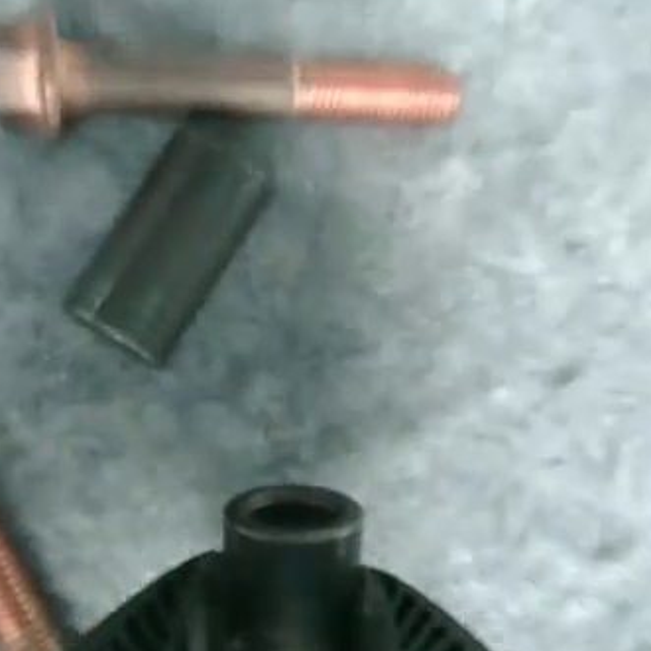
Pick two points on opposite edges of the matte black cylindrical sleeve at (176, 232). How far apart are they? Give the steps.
Real size ≈ 1.7 cm
Edge pixels: (130, 202), (225, 265)
Apparent size = √((225 - 130)² + (265 - 202)²) = 114 px
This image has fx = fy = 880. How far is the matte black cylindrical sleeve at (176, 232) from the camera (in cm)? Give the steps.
Depth = focal length × real size / apparent size = 880 × 1.7 / 114 = 13.1 cm
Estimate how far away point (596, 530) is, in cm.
16.0
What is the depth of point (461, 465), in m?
0.155
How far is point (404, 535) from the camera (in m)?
0.152
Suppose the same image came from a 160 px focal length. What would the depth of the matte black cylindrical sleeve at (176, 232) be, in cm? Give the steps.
Depth = focal length × real size / apparent size = 160 × 1.7 / 114 = 2.4 cm
